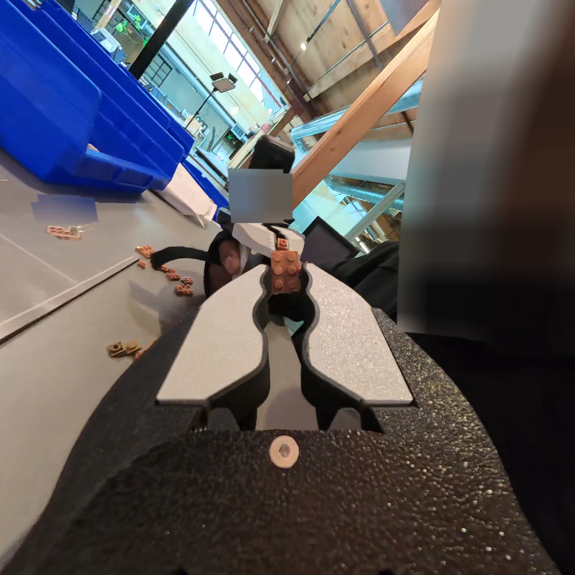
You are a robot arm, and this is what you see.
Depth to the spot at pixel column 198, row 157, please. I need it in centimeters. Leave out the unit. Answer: 423
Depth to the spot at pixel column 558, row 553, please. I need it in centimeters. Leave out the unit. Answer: 17
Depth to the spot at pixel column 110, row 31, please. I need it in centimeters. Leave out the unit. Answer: 437
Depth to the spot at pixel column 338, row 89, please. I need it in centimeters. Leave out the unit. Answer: 420
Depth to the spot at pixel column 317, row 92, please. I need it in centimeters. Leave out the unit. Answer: 442
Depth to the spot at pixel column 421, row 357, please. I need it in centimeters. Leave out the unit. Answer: 7
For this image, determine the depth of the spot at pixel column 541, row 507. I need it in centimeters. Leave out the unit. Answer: 18
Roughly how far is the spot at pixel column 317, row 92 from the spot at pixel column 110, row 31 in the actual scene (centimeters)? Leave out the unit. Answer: 390
